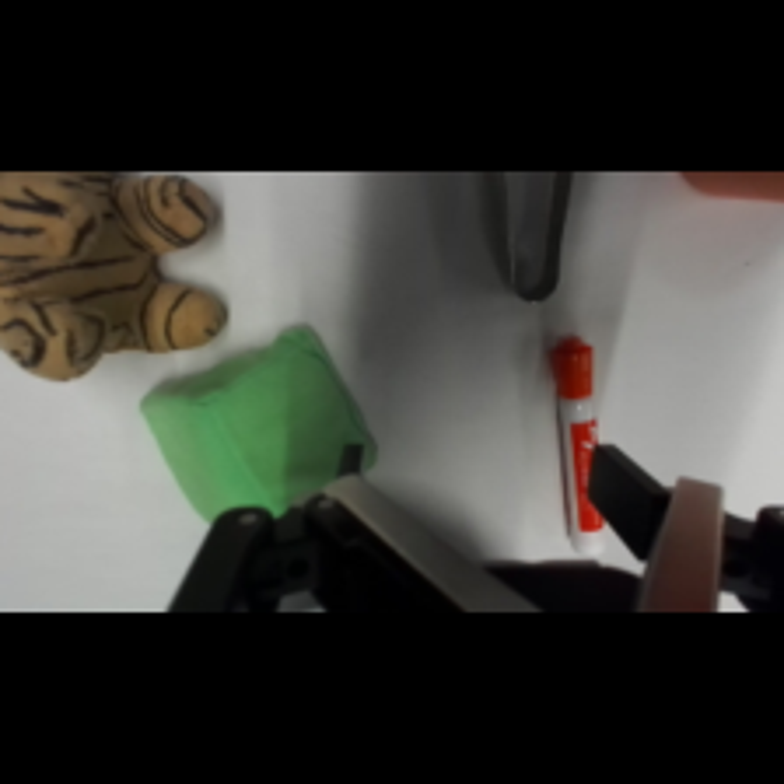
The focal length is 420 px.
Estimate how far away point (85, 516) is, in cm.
24.9
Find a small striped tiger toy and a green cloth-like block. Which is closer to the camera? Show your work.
Small striped tiger toy: at (78, 278), depth ≈ 16.5 cm
Green cloth-like block: at (267, 428), depth ≈ 19.4 cm
Depths: 16.5 < 19.4
Closer to the camera: small striped tiger toy
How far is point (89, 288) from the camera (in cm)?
17.0
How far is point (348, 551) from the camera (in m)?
0.095
